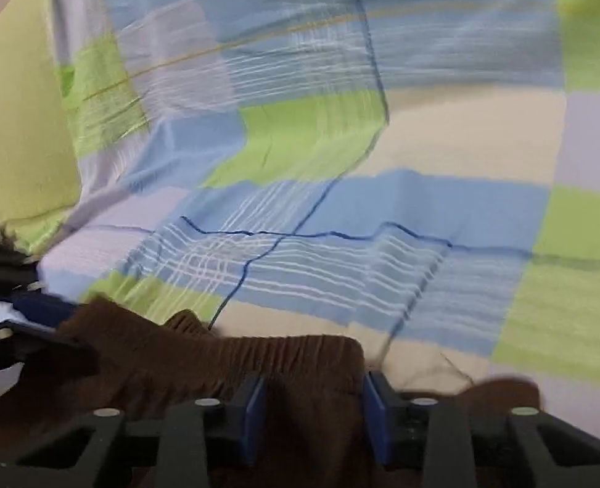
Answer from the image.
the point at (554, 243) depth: 22 cm
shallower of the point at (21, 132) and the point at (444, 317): the point at (444, 317)
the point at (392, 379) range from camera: 19 cm
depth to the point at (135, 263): 37 cm
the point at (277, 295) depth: 27 cm
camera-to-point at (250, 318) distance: 26 cm
